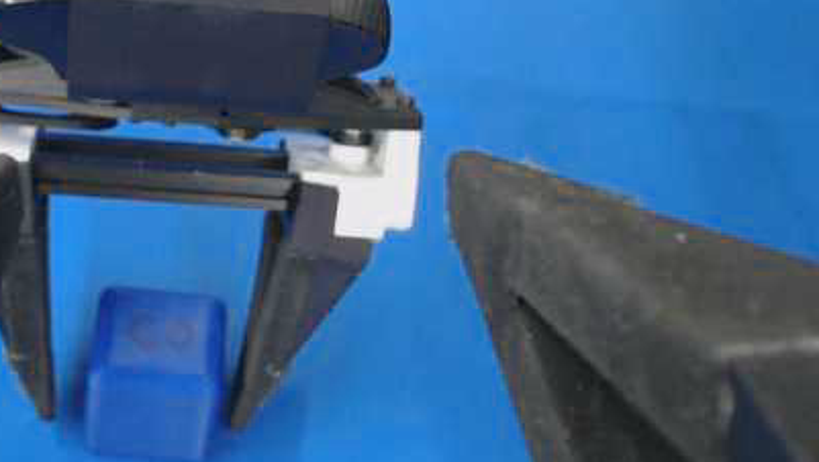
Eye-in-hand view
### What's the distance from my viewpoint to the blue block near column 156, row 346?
38.9 cm

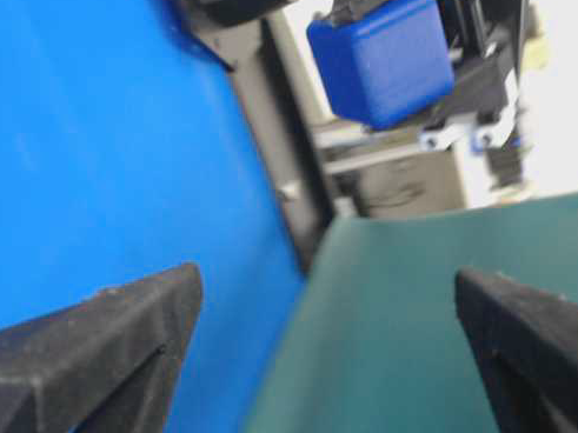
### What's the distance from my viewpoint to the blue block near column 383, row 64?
28.0 cm

